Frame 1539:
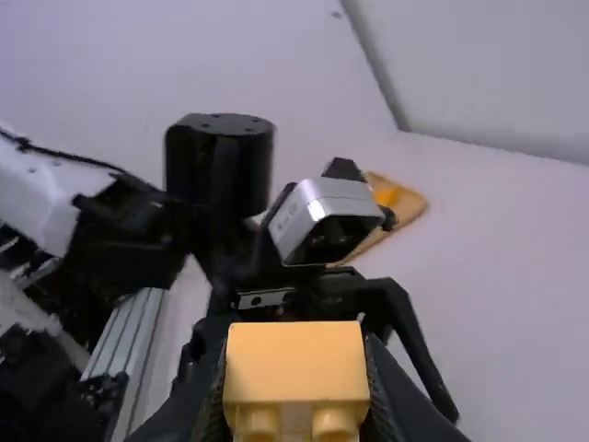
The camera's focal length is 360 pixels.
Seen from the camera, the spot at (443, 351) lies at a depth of 14 inches.
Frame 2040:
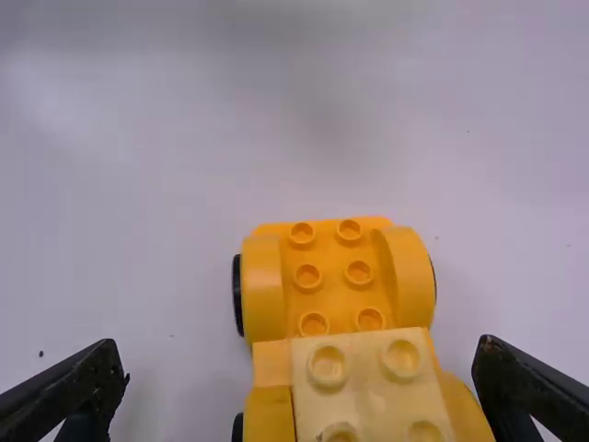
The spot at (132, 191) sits 6 inches from the camera.
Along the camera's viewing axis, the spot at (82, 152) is 7 inches out.
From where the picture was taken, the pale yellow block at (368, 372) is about 3 inches away.
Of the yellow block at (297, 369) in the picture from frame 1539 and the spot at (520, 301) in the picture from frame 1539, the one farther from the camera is the spot at (520, 301) in the picture from frame 1539.
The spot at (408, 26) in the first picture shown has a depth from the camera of 26 inches.
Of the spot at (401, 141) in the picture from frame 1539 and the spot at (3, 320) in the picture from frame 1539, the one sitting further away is the spot at (401, 141) in the picture from frame 1539.
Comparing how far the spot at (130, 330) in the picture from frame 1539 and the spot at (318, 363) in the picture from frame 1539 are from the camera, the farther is the spot at (130, 330) in the picture from frame 1539.
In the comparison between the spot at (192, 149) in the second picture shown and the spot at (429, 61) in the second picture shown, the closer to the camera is the spot at (192, 149) in the second picture shown.
